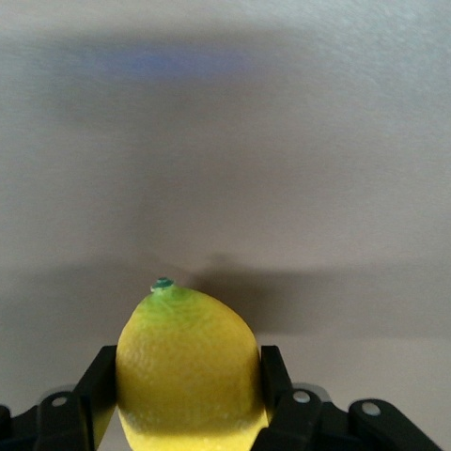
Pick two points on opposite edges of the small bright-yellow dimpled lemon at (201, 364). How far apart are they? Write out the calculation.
Real size ≈ 5.2 cm
Opposite edges: (116, 364), (258, 364)
Apparent size = 258 - 116 = 142 px
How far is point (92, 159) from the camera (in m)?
0.149
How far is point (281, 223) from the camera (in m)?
0.152
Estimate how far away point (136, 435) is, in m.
0.125
